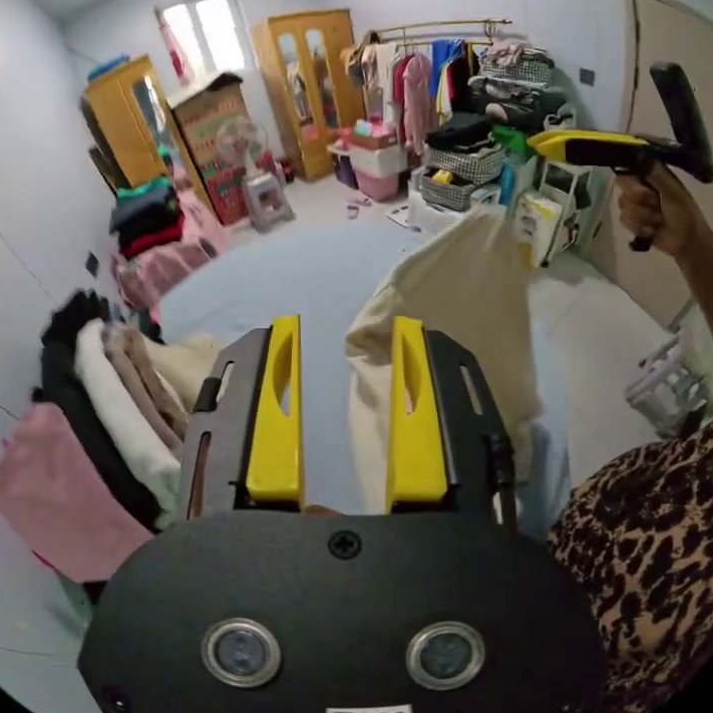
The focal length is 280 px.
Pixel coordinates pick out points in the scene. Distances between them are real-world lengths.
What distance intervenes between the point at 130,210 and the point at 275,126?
111.94 inches

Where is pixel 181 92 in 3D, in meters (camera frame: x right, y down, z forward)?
(-1.774, -2.614, 1.696)

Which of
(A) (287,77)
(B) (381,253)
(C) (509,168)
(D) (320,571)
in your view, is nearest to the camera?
(D) (320,571)

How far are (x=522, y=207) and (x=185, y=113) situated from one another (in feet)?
11.028

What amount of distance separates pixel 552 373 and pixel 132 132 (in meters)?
3.807

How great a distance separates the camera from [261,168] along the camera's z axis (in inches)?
105.59

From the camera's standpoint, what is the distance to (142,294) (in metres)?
1.450

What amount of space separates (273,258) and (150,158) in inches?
106.41

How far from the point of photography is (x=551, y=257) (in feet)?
6.656

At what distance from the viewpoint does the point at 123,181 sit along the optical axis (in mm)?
2012

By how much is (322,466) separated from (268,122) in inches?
166.46

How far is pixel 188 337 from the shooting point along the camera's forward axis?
91.0 centimetres

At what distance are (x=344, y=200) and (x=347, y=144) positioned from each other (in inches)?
26.46

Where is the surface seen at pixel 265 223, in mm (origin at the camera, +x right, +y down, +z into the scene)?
(-1008, -1458, 2802)

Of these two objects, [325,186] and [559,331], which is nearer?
[559,331]

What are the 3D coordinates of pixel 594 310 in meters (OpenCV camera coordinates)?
(1.915, -0.311, 1.796)

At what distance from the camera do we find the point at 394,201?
281.4 cm

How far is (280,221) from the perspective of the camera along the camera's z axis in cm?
291.7

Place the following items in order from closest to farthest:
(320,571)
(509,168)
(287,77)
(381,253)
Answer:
(320,571)
(381,253)
(509,168)
(287,77)

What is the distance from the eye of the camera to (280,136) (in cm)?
313.3

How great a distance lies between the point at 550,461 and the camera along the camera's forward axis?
0.565 meters

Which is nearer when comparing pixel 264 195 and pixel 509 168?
pixel 509 168
